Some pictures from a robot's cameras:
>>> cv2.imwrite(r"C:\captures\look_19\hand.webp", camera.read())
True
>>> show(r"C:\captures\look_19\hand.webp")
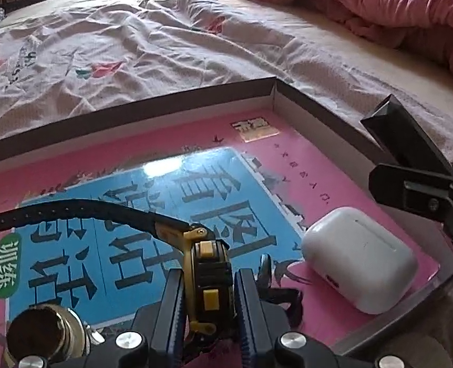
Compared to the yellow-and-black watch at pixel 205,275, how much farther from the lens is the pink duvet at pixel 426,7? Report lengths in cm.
29.5 centimetres
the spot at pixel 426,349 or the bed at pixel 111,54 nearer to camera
the spot at pixel 426,349
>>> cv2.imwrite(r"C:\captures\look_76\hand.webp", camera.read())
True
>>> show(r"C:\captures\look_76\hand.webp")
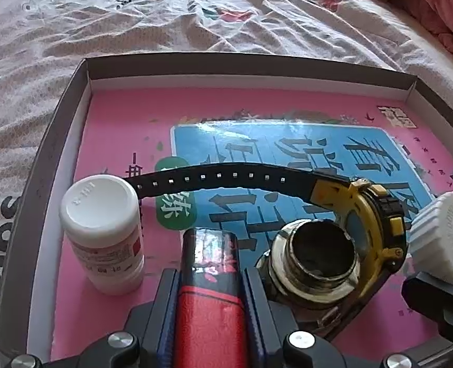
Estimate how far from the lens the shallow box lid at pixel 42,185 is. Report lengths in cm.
13.2 centimetres
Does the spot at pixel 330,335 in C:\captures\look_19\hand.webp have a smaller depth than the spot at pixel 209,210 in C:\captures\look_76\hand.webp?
yes
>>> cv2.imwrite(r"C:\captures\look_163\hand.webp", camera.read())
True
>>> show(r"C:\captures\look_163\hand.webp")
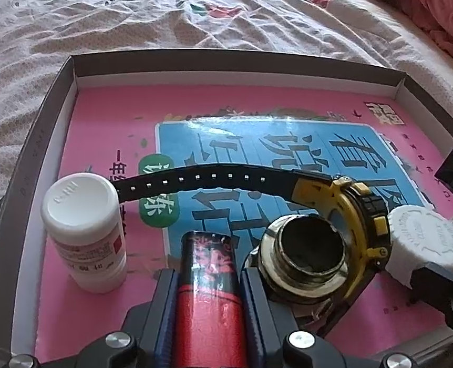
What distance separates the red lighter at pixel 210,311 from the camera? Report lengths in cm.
9.9 centimetres
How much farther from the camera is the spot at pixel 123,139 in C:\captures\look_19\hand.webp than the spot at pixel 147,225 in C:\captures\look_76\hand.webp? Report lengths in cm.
10.3 centimetres
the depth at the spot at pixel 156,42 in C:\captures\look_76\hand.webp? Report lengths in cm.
30.3 centimetres
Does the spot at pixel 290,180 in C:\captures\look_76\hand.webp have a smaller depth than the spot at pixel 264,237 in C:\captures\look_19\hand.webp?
yes
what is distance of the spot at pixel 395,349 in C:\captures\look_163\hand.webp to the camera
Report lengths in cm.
11.9 centimetres
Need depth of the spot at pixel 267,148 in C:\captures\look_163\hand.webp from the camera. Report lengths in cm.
19.9 centimetres
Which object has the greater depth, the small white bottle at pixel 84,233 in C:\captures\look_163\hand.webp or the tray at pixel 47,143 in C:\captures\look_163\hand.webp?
the tray
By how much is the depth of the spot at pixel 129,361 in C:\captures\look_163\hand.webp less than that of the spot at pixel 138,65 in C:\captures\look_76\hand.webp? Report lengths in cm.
15.0 centimetres
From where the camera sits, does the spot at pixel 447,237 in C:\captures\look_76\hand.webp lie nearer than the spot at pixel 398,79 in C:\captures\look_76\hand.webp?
yes
